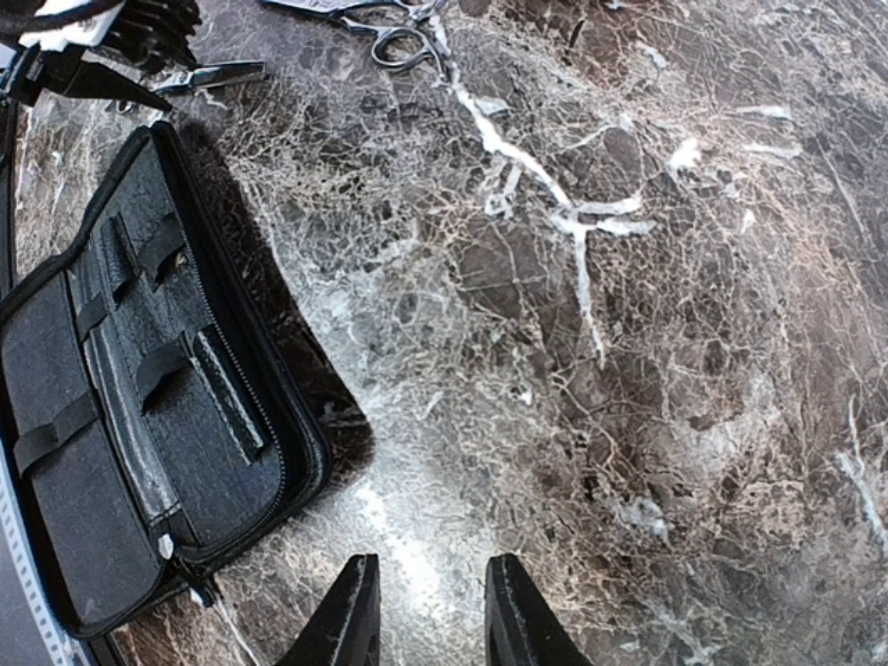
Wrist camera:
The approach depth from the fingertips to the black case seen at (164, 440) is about 8.7 centimetres.
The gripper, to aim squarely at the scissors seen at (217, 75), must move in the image up.
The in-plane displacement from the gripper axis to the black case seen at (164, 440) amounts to 12.2 centimetres left and 3.8 centimetres down.
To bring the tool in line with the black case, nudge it left.
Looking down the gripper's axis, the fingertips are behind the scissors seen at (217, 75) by 19.7 centimetres.
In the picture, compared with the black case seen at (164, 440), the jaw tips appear lower.
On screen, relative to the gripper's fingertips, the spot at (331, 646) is lower.
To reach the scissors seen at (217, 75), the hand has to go left.
